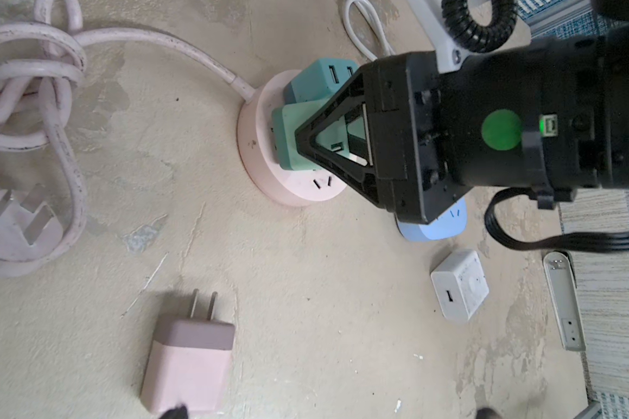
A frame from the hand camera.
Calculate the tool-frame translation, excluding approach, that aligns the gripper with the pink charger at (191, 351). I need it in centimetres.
You'd move 7.7 cm left and 8.6 cm down.
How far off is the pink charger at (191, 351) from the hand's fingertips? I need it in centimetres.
About 14.2 cm.
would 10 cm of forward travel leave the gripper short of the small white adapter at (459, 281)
yes
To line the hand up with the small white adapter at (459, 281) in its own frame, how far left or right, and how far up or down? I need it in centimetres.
You'd move 13.8 cm right and 17.6 cm down.
